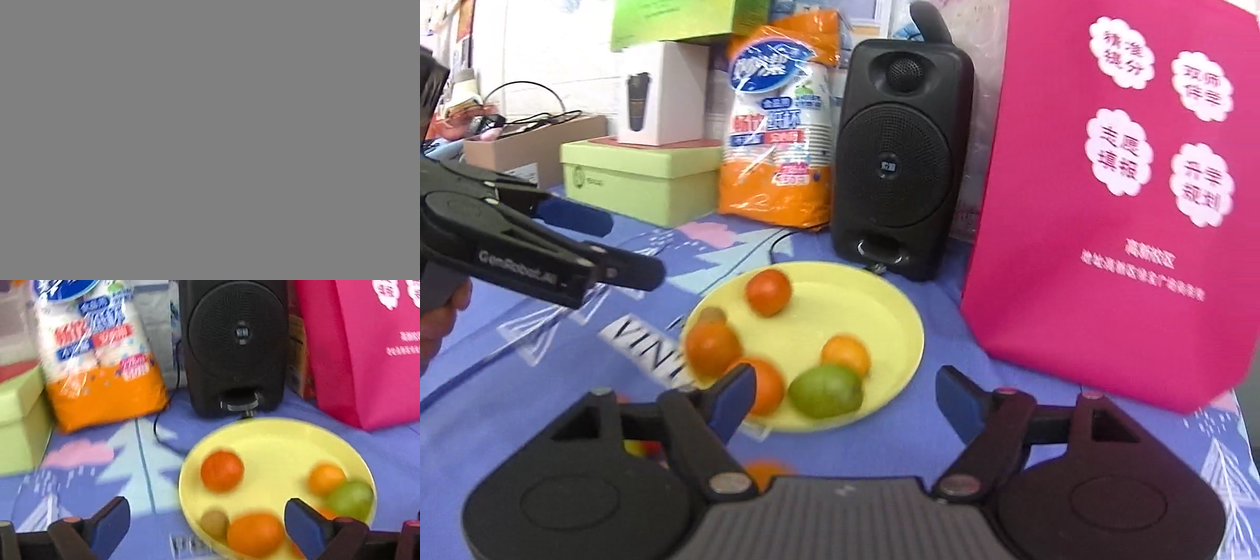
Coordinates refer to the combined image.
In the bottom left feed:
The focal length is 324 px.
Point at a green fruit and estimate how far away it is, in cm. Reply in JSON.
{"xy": [350, 498], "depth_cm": 24.4}
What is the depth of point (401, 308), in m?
0.36
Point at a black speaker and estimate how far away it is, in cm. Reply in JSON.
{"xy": [233, 321], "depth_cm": 34.6}
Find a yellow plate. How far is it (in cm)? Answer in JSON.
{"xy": [281, 442], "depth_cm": 35.6}
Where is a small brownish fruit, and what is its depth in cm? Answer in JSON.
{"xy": [214, 522], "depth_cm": 25.0}
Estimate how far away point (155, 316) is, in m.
0.45
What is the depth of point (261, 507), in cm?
28.2
